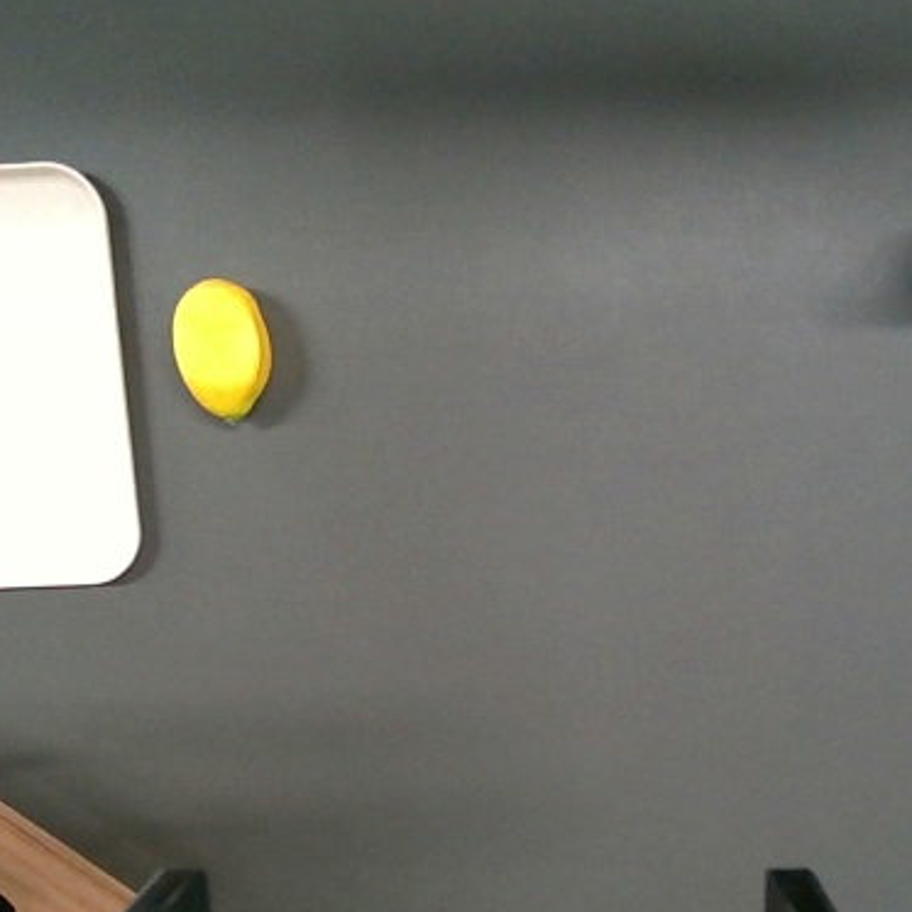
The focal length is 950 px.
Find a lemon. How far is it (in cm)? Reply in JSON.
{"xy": [218, 323], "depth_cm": 57.4}
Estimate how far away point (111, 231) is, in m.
0.601
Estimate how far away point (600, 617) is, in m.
0.642
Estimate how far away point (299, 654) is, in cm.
64.5
